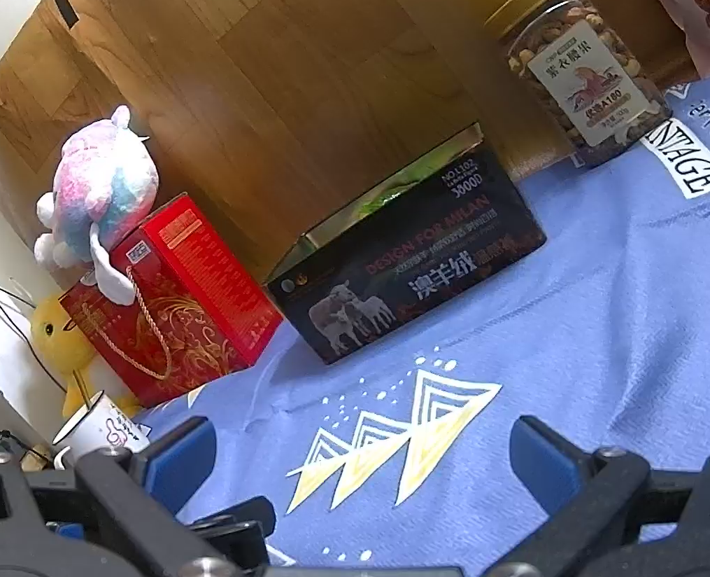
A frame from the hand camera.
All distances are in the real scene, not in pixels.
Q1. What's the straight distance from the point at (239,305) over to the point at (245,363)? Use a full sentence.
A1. As the crow flies, the point at (239,305) to the point at (245,363) is 6.6 cm.

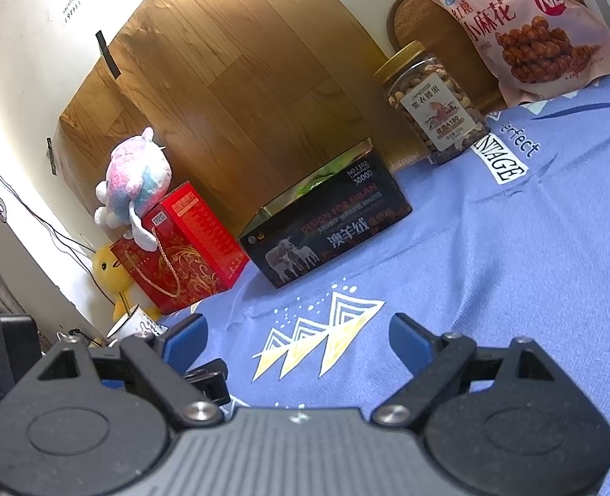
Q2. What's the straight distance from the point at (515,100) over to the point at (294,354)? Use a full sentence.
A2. As the crow flies, the point at (515,100) to the point at (294,354) is 42.6 cm.

